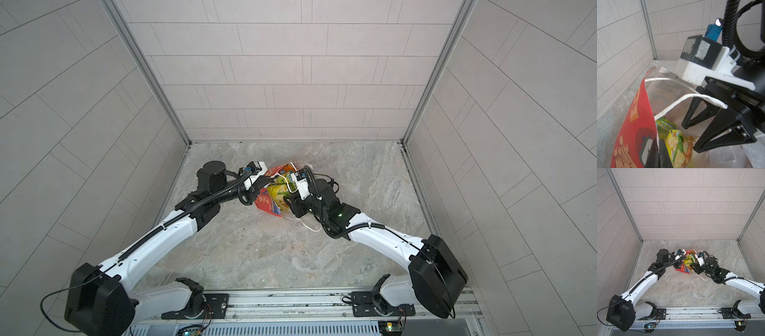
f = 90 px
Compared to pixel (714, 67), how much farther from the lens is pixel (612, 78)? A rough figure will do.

About 36 centimeters

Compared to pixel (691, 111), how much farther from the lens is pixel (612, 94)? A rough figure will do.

About 30 centimeters

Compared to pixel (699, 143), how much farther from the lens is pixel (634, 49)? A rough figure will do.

About 46 centimeters

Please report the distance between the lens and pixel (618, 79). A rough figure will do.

About 51 centimeters

